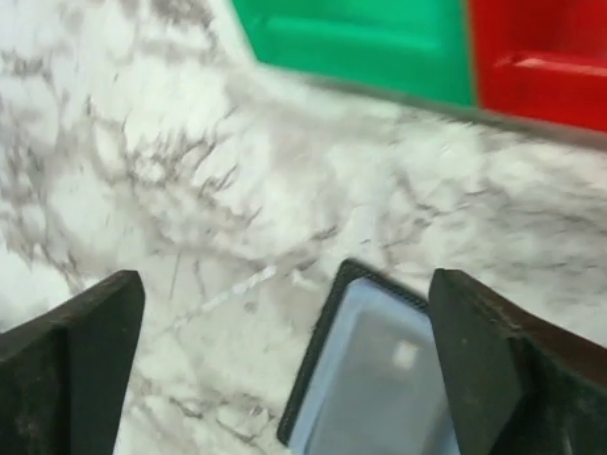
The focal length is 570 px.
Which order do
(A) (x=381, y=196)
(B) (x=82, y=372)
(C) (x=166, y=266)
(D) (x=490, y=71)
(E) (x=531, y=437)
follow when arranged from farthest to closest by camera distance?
(C) (x=166, y=266)
(A) (x=381, y=196)
(D) (x=490, y=71)
(B) (x=82, y=372)
(E) (x=531, y=437)

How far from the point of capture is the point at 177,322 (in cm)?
35.7

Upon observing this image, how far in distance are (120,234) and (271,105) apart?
153 millimetres

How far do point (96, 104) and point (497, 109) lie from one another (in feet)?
1.029

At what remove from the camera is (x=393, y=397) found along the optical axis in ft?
0.824

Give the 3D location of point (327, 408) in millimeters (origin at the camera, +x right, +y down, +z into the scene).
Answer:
(11, 85, 270)

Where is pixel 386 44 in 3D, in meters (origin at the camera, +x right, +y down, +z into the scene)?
(0.033, -0.073, 0.224)

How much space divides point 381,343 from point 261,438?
0.334 ft

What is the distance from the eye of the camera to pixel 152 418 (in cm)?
36.6

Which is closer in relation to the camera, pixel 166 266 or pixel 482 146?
pixel 482 146

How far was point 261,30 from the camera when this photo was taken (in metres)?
0.265

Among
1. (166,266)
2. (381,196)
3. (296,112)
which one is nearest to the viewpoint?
(381,196)

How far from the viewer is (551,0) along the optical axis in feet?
0.669

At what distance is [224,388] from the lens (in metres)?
0.330

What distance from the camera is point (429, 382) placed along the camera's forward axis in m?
0.242

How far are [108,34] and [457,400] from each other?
15.19 inches

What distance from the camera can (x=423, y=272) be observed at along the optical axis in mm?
258

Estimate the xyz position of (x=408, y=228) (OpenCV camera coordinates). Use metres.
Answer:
(0.049, 0.000, 0.263)

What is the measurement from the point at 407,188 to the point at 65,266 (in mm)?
290

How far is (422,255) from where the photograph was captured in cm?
25.8

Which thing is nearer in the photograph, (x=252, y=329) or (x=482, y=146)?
(x=482, y=146)

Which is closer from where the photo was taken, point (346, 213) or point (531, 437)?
point (531, 437)

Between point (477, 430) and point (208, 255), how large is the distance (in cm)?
24.8
